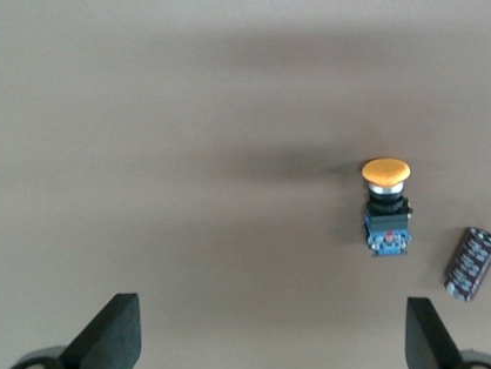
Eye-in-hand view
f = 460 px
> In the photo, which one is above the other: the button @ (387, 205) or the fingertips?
In the photo, the button @ (387, 205) is above the fingertips.
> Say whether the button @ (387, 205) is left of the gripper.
no
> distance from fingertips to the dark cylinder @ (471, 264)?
287 mm away.
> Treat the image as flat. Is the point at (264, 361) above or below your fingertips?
The point at (264, 361) appears below the fingertips in the image.
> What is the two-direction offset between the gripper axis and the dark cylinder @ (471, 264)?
Move the gripper 158 mm to the right and 75 mm down.
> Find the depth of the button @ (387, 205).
It's about 375 mm away.
